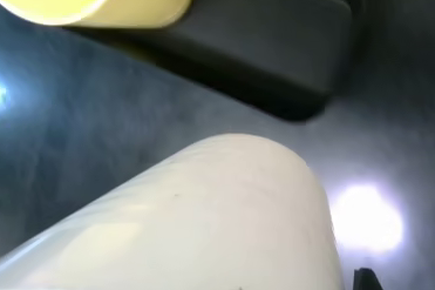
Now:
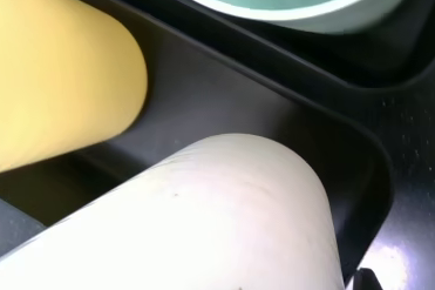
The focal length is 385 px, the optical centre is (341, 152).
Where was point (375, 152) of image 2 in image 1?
[348, 16]
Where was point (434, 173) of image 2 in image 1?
[389, 25]
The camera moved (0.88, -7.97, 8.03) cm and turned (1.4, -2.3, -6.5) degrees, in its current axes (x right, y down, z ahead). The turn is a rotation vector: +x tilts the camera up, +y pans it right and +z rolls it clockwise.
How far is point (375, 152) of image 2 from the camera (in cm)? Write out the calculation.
Same point in image 1: (348, 16)
Lens distortion: small
Without the rotation = (348, 16) rotated by (-1.4, 2.3, 6.5) degrees = (378, 29)
Parallax in y = 29 - 152 = -123 px
Pixels from centre = 29 - 152 = -123 px
Depth = (focal length * move down - pixels from centre * move ahead) / parallax = (385 * (-7.97) - (-123) * 8.03) / (-123) = (-3068.45 - (-987.69)) / (-123) = -2080.76 / (-123) = 16.9 cm
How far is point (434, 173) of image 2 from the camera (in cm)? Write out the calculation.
Same point in image 1: (389, 25)
Lens distortion: small
Without the rotation = (389, 25) rotated by (-1.4, 2.3, 6.5) degrees = (418, 42)
Parallax in y = 42 - 173 = -131 px
Pixels from centre = 42 - 152 = -110 px
Depth = (focal length * move down - pixels from centre * move ahead) / parallax = (385 * (-7.97) - (-110) * 8.03) / (-131) = (-3068.45 - (-883.3)) / (-131) = -2185.15 / (-131) = 16.7 cm
